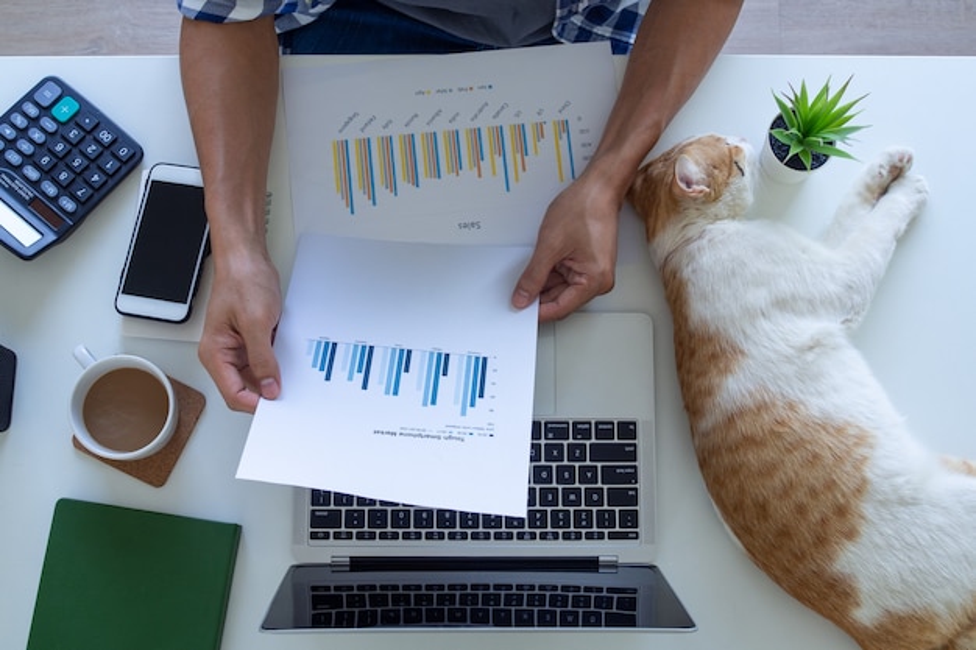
Quick check: width of the black smartphone at (166, 247)? Report lengths in cm. Digits only. Answer: 6.5
How much length does the black smartphone at (166, 247) have? Report lengths in cm. Digits only. Answer: 13.3
Planning a pinch grasp: is the laptop at (501, 552) narrower than the 49 cm finger gap? Reply YES or NO. Answer: YES
Confirm or deny: the wooden coaster at (173, 446) is wider than 4 cm. Reply YES or NO. Answer: YES
Need the laptop keyboard at (555, 498)'s length. Report lengths in cm. Digits only. Answer: 27.5
